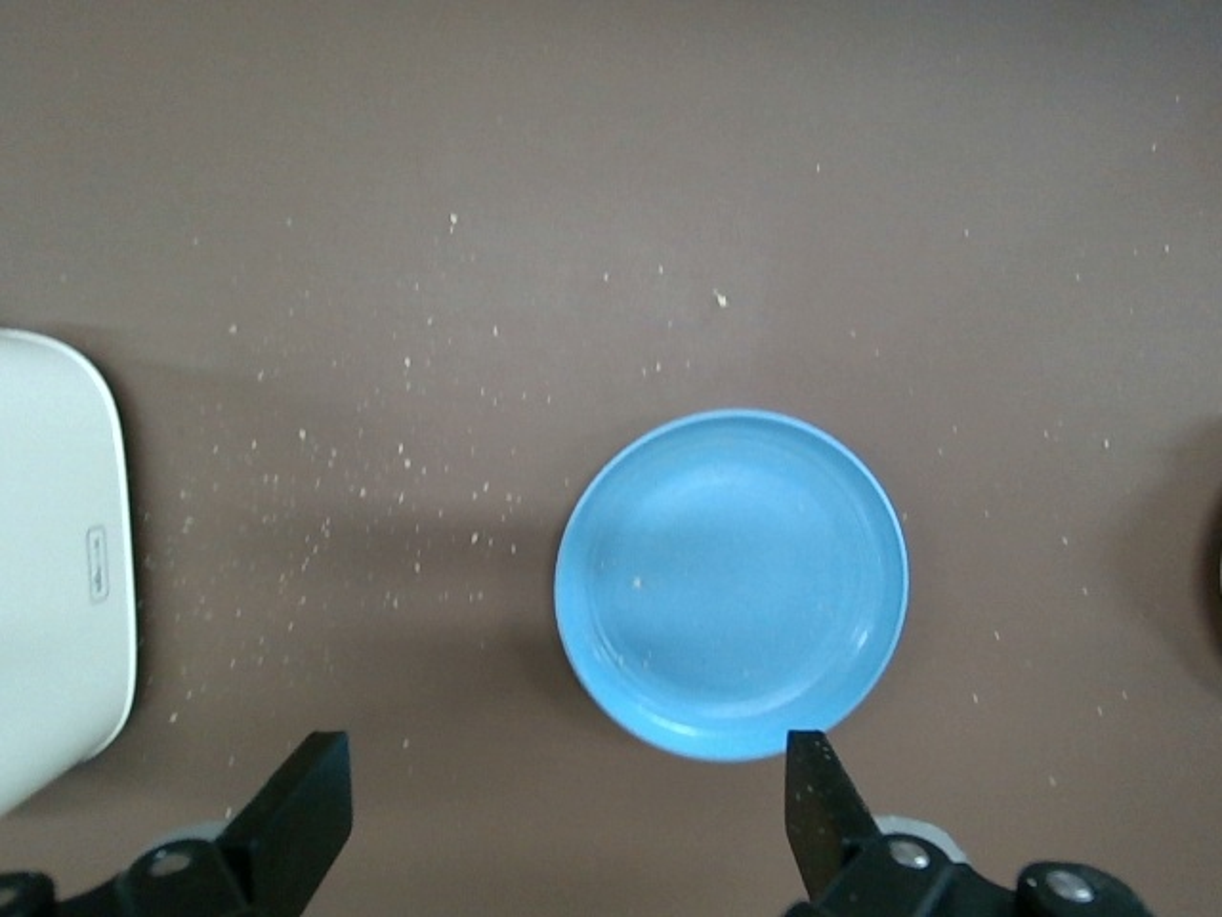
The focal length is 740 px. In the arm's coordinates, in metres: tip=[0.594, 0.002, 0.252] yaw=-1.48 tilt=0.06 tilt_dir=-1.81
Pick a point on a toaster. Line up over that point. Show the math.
Toaster: at (60, 574)
Where the gripper would land: (572, 533)
Gap right in the image ≈ -0.236 m
Gap up in the image ≈ -0.001 m
Image right, in the arm's axes = (cos(yaw), sin(yaw)) = (cos(-1.48), sin(-1.48)) = (0.091, -0.996)
Image up, in the arm's axes = (-sin(yaw), cos(yaw)) = (0.996, 0.091)
Move = gap right × image right + gap up × image up = -0.236 × (0.091, -0.996) + (-0.001) × (0.996, 0.091) = (-0.022, 0.235) m
Goal = tip + move = (0.594, 0.002) + (-0.022, 0.235) = (0.572, 0.237) m
Length of the move = √((-0.022)² + 0.235²) = 0.236 m
Already lined up (within 0.02 m)? 0.236 ≥ 0.02, so no
